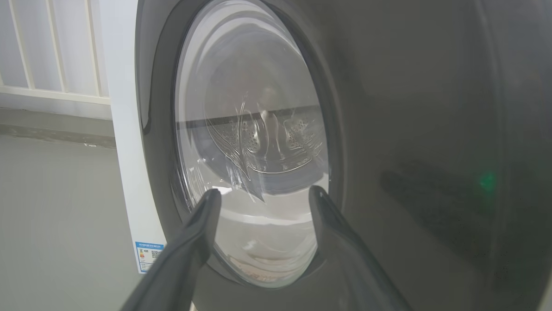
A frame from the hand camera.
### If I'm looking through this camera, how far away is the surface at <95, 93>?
approx. 1.258 meters

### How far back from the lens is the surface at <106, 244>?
approx. 0.664 meters

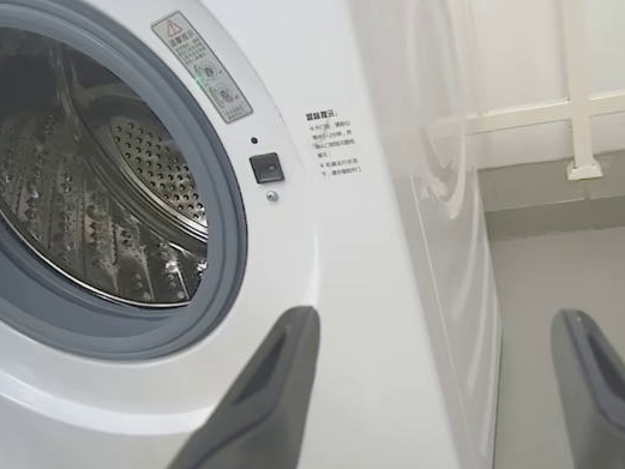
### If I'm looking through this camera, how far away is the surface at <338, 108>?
approx. 0.402 meters

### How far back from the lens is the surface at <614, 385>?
approx. 0.082 meters

